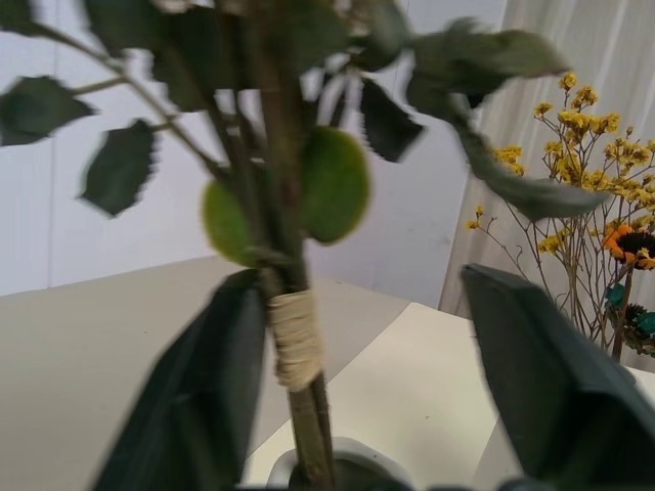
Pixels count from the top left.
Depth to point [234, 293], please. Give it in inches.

3.5

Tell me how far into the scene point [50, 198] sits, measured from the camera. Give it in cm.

50.1

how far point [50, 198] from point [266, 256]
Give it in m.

0.523

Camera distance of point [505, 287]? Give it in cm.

8.3

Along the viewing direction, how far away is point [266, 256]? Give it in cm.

10.0

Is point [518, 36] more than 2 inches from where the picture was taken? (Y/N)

Y

